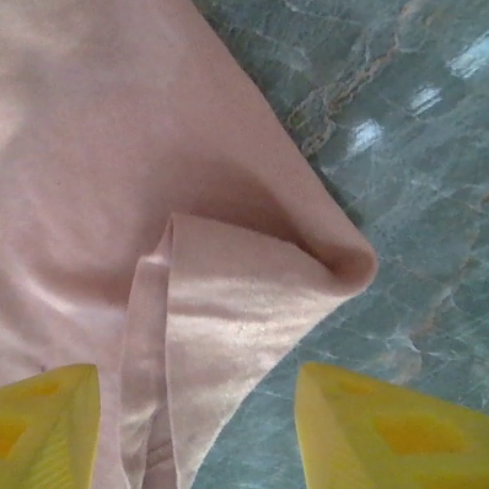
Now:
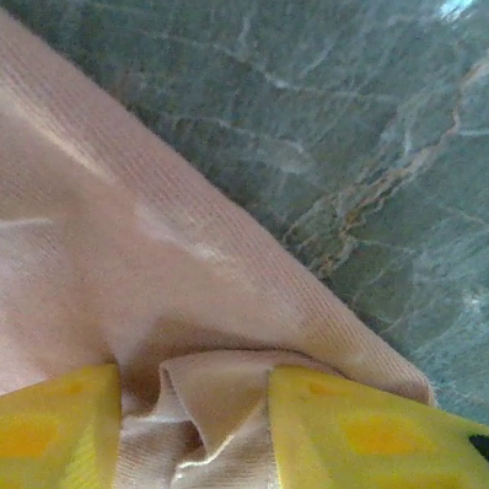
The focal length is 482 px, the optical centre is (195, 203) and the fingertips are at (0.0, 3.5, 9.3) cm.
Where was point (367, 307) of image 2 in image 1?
[341, 181]
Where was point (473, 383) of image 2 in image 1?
[415, 259]
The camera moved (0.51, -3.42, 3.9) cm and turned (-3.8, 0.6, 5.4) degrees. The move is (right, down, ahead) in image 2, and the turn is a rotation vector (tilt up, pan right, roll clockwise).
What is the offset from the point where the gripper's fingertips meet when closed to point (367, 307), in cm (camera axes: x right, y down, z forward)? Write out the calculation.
In image 1: (341, 181)
Lens distortion: small
Corrected for the turn = (341, 181) rotated by (3.8, -0.6, -5.4) degrees = (332, 135)
Parallax in y = 135 - 307 = -172 px
Pixels from centre = 135 - 203 = -68 px
Depth = (focal length * move down - pixels from centre * move ahead) / parallax = (482 * (-3.42) - (-68) * 3.9) / (-172) = (-1648.44 - (-265.2)) / (-172) = -1383.24 / (-172) = 8.0 cm
Right of the camera = (x - centre x) * depth / focal length = (367 - 195) * 8.0 / 482 = 2.9 cm
Down from the camera = (y - centre y) * depth / focal length = (307 - 203) * 8.0 / 482 = 1.7 cm
From the fingertips = (right, down, depth) - fingertips = (2.9, 1.7, 8.0) - (0.0, 3.5, 9.3) = (2.9, -1.8, -1.3) cm
If I closed now, would that point be between the fingertips? no
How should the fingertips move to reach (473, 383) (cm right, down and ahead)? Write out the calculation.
In image 1: (415, 259)
Lens distortion: small
Corrected for the turn = (415, 259) rotated by (3.8, -0.6, -5.4) degrees = (411, 206)
Parallax in y = 206 - 383 = -177 px
Pixels from centre = 206 - 203 = 3 px
Depth = (focal length * move down - pixels from centre * move ahead) / parallax = (482 * (-3.42) - 3 * 3.9) / (-177) = (-1648.44 - 11.7) / (-177) = -1660.14 / (-177) = 9.4 cm
Right of the camera = (x - centre x) * depth / focal length = (473 - 195) * 9.4 / 482 = 5.4 cm
Down from the camera = (y - centre y) * depth / focal length = (383 - 203) * 9.4 / 482 = 3.5 cm
From the fingertips = (right, down, depth) - fingertips = (5.4, 3.5, 9.4) - (0.0, 3.5, 9.3) = (5.4, 0.0, 0.1) cm
If I closed now, would that point be between the fingertips? no
